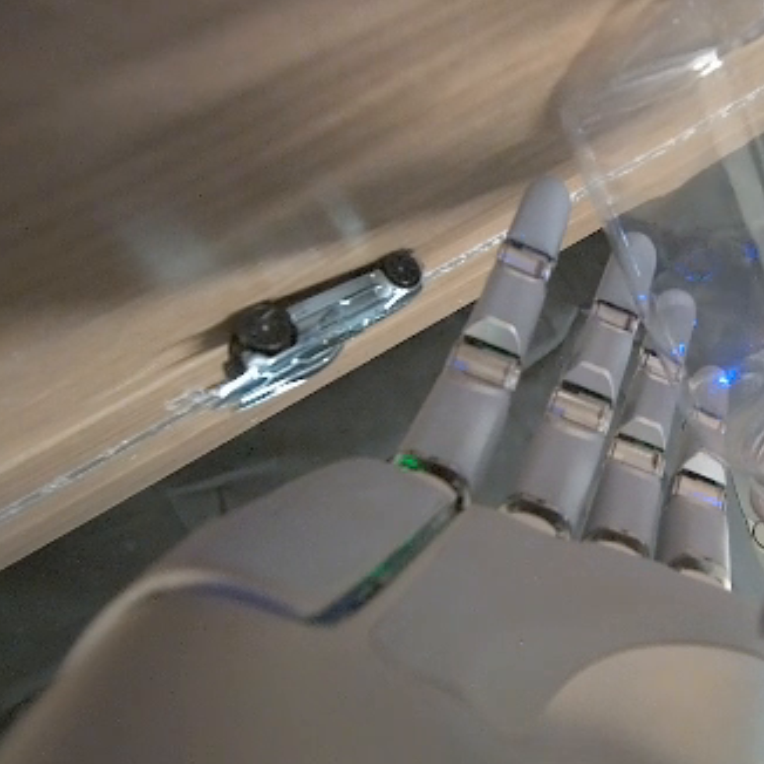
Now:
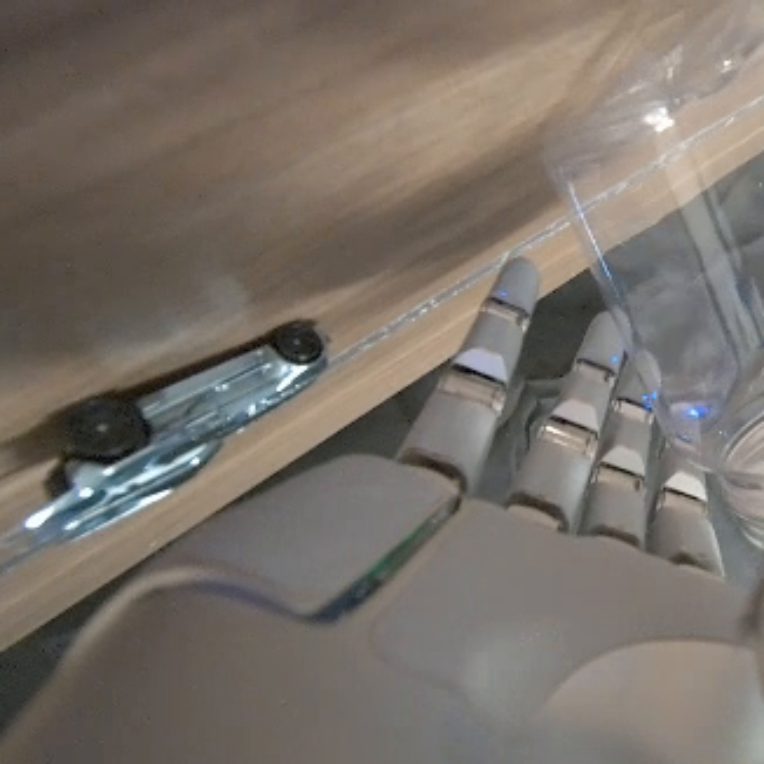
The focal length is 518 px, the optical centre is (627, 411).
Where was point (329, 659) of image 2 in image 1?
on the gripper
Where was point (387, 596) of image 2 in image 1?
on the gripper
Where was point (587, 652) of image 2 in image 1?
moved
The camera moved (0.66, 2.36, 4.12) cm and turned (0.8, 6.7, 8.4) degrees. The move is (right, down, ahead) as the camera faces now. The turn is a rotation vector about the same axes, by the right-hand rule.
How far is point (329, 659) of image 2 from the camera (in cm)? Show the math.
In image 1: it moves with the camera, so can't triangulate
Depth ≈ 5.4 cm
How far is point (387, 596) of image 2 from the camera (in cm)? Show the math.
In image 1: it moves with the camera, so can't triangulate
Depth ≈ 6.1 cm
